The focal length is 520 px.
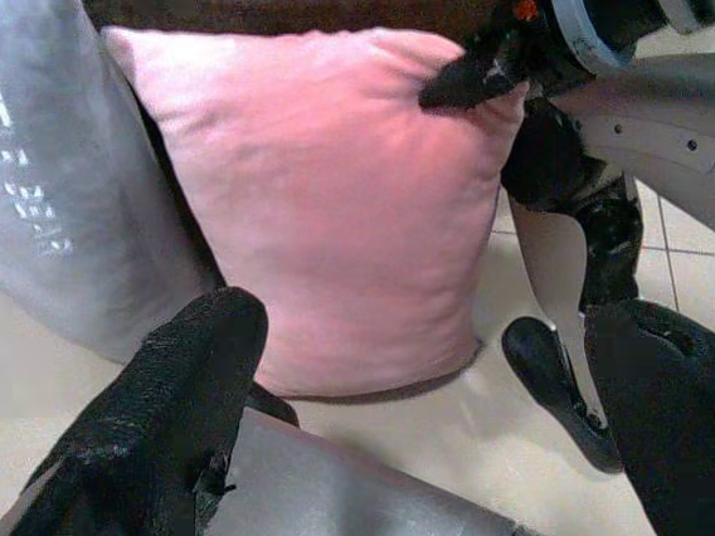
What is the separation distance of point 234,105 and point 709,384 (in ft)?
1.028

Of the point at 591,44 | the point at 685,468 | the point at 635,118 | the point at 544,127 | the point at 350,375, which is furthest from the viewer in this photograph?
the point at 350,375

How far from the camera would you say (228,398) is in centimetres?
8.3

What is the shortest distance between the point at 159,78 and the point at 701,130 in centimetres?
32.4

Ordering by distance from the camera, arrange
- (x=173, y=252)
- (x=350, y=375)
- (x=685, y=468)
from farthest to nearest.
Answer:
(x=350, y=375), (x=173, y=252), (x=685, y=468)

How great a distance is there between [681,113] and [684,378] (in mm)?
265

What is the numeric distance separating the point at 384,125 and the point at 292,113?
0.059 metres

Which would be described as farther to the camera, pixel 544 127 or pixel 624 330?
pixel 544 127

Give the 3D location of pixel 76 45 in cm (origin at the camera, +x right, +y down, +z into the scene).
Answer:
(-17.0, -13.4, 31.7)

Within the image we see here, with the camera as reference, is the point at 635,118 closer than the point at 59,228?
Yes

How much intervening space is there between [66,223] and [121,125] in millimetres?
83

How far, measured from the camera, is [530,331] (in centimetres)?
64.4

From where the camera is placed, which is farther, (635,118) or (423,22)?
(423,22)

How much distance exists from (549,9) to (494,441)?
50.2cm

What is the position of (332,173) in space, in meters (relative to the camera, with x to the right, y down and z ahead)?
(-0.016, -0.065, 0.350)

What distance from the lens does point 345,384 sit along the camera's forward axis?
0.572m

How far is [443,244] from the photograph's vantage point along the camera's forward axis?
1.332 ft

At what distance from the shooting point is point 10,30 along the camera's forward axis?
29.3 centimetres

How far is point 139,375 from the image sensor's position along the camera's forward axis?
0.068 m

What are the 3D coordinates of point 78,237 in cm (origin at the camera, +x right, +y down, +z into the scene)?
(-20.8, -2.3, 39.0)

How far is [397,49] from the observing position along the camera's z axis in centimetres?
30.6

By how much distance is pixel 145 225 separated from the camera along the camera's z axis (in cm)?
42.3

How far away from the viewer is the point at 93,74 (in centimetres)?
33.3
